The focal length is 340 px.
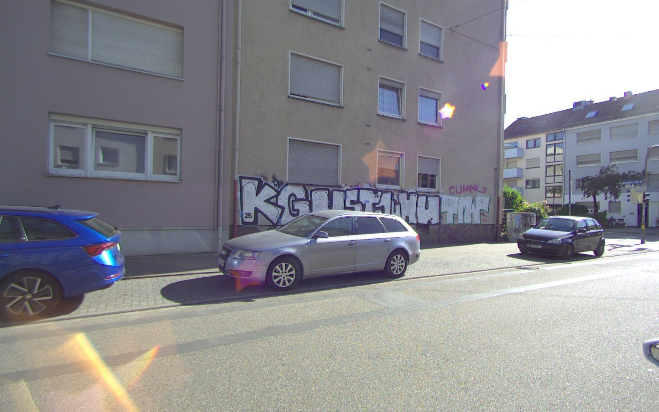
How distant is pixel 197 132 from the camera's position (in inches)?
380

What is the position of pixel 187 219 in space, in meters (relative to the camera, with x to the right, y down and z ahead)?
(-4.10, 0.29, 9.58)

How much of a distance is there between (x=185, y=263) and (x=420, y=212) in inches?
379

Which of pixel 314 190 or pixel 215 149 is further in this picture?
pixel 314 190

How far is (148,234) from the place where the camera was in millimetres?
9141

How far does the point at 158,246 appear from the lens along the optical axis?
30.4 feet

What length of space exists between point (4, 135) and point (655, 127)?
170 ft

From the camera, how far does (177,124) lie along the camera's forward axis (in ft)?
30.8

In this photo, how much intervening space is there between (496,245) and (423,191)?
3.65 metres

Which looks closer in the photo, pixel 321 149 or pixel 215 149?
pixel 215 149

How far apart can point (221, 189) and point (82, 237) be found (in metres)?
5.15

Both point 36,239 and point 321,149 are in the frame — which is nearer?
point 36,239

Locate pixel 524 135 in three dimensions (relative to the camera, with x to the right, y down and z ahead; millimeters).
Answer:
(27773, -10097, 48647)

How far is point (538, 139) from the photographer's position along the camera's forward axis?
47.0 m

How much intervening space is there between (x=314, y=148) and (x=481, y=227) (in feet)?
31.0

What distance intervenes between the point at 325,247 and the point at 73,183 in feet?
21.4

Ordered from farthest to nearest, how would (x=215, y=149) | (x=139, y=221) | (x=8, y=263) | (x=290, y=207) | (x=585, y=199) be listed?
(x=585, y=199)
(x=290, y=207)
(x=215, y=149)
(x=139, y=221)
(x=8, y=263)

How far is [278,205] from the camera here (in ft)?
36.1

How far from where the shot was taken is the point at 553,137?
149 feet

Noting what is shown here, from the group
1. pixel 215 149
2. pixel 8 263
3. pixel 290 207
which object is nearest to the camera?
pixel 8 263

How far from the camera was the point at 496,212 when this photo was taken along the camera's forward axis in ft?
55.0

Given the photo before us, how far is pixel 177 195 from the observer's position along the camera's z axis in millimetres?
9449

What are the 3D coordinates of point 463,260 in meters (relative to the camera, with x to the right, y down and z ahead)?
(3.93, 1.49, 10.12)
